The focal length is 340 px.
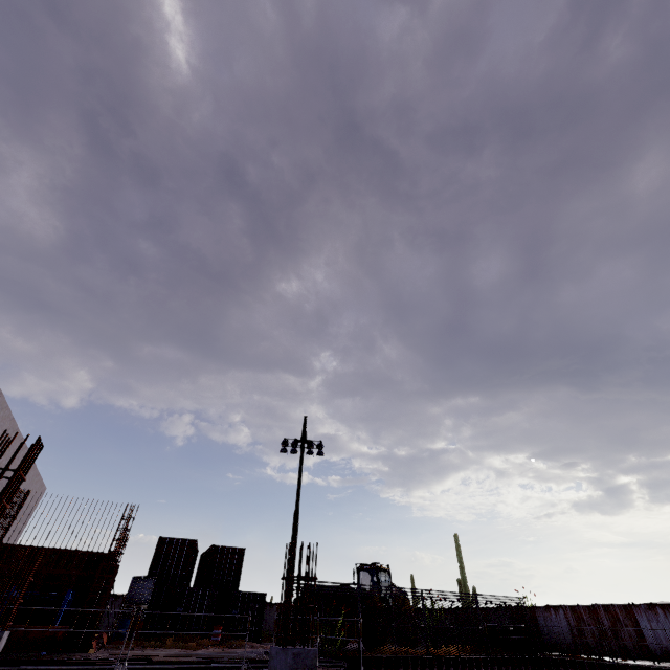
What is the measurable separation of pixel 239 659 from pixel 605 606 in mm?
20160

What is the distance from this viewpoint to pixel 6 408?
898 inches

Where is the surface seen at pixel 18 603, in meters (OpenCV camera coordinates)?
(-7.26, 6.15, 7.68)

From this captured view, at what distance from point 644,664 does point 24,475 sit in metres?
26.8

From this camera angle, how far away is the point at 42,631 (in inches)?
468

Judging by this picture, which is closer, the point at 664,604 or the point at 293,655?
the point at 293,655

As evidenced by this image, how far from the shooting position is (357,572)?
23297 millimetres

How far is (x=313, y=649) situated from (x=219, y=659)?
34.1 ft

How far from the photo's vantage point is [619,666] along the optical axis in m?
15.9

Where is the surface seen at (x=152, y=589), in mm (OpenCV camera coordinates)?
(-10139, 14149, 18594)

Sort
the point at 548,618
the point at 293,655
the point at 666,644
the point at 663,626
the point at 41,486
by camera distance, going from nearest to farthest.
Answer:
the point at 293,655 → the point at 666,644 → the point at 663,626 → the point at 548,618 → the point at 41,486

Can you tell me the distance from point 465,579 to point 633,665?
916 inches

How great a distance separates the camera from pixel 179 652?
14.0m

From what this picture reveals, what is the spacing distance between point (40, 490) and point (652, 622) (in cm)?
5128

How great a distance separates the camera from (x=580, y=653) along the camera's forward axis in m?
19.2

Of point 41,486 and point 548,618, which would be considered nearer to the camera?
point 548,618

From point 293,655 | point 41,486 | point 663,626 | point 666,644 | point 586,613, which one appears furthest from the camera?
point 41,486

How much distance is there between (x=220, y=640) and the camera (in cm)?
1958

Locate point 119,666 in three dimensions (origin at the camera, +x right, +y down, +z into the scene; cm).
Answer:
(-667, 1027, 1038)

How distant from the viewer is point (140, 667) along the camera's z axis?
1057 centimetres

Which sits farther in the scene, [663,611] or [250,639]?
[250,639]

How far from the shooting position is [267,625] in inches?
1091

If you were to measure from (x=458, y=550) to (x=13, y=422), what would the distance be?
43878 mm
